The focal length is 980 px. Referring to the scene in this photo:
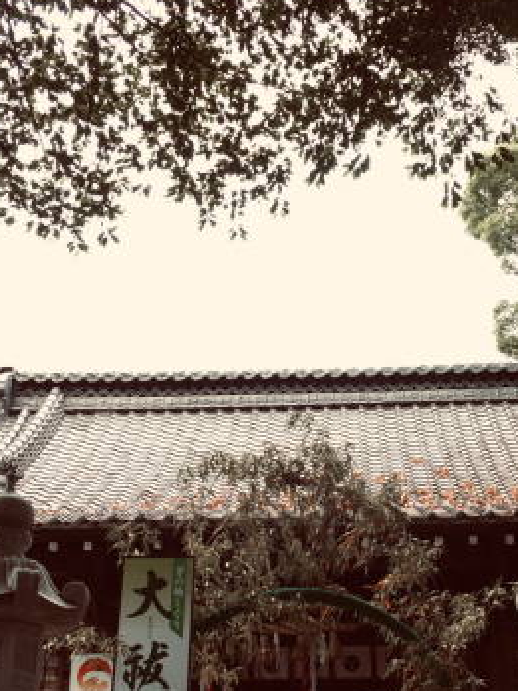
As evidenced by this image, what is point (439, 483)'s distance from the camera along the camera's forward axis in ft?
43.0

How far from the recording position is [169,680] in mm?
7231

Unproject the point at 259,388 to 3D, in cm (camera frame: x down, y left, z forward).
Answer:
(82, -1, 1845)

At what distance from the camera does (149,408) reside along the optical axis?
1798cm

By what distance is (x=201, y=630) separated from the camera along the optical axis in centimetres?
808

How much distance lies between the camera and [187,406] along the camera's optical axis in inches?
707

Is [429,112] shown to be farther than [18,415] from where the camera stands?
No

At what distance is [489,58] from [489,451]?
28.5 ft

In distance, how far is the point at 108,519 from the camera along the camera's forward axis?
11.4m

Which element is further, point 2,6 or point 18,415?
point 18,415

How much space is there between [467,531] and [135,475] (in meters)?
5.34

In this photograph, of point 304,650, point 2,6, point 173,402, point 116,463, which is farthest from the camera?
point 173,402

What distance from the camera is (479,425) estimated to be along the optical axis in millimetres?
16192

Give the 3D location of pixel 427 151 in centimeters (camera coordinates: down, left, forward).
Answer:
(-142, -124, 722)

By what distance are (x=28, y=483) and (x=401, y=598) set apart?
6817 millimetres

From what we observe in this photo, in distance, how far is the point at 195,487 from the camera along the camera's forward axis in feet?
43.1

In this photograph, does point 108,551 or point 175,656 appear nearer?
point 175,656

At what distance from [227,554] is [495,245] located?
49.5 ft

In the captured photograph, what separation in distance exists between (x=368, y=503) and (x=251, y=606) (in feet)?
6.84

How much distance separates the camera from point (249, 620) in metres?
9.94

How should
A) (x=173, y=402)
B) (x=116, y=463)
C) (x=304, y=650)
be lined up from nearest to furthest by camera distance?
(x=304, y=650) → (x=116, y=463) → (x=173, y=402)

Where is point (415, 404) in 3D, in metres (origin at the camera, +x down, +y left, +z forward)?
(1.07, -2.84, 17.51)

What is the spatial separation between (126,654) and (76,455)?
860 centimetres
